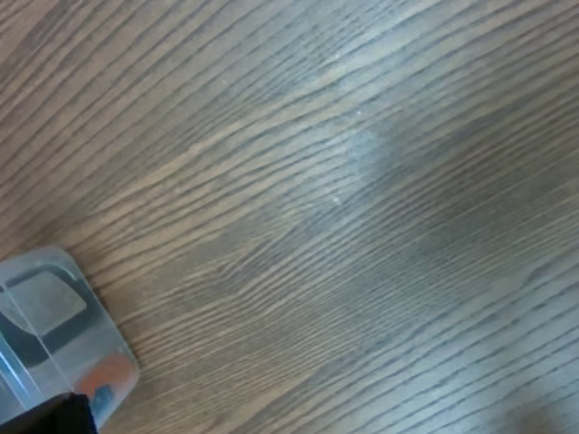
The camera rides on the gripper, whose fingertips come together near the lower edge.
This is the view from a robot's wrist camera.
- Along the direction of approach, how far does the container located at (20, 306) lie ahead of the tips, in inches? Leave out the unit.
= 7
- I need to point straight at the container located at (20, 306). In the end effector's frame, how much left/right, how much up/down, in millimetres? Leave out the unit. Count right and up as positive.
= [-180, -93]
